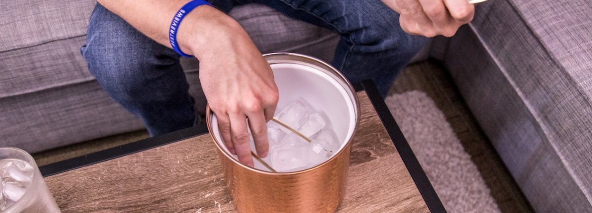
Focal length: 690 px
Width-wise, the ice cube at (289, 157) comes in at 1.2 inches.
